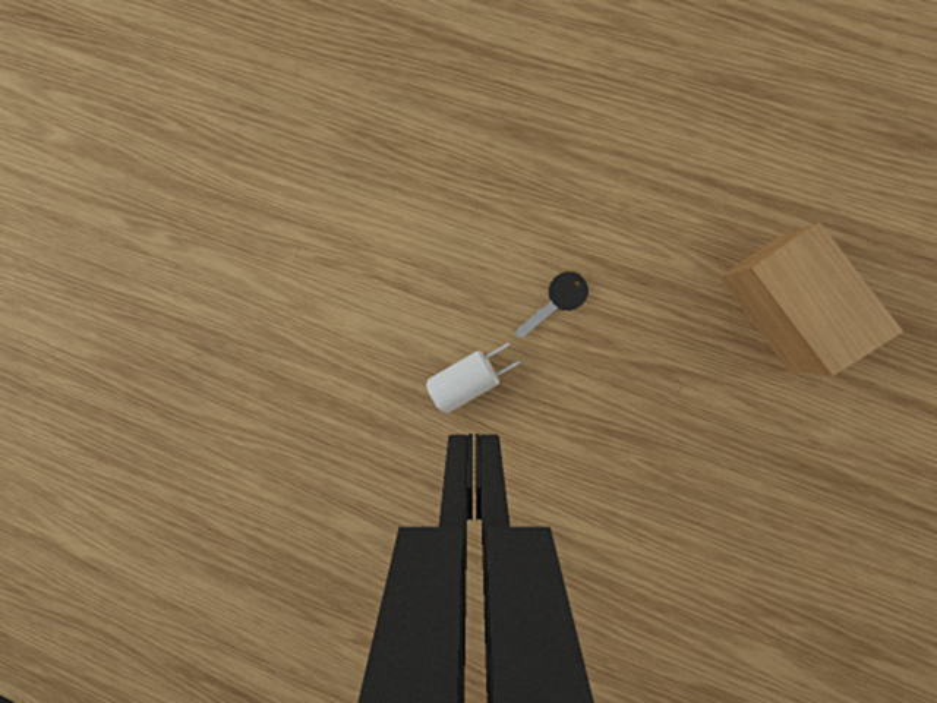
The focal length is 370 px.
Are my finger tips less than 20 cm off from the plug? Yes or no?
Yes.

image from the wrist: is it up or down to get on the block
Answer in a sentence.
I'd say up.

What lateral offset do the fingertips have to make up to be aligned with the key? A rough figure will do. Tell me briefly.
Approximately 5 cm to the right.

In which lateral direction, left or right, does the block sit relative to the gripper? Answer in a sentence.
I'd say right.

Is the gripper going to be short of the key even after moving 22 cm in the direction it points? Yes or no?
No.

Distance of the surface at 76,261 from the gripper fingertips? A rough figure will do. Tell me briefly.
Roughly 33 cm.

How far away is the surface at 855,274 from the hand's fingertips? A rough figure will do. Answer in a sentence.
Distance is 21 cm.

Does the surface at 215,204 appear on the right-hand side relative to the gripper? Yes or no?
No.

